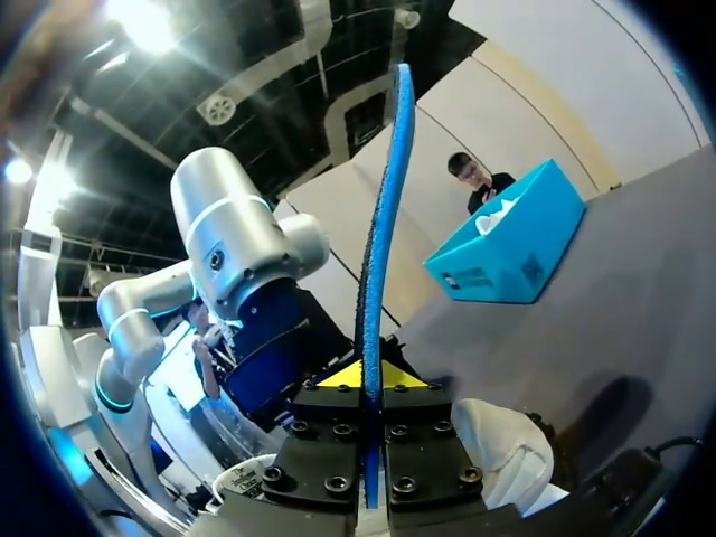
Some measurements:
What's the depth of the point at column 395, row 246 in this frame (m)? 1.79 meters
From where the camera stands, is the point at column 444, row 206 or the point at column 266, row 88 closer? The point at column 444, row 206
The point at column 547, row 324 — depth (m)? 0.25 meters
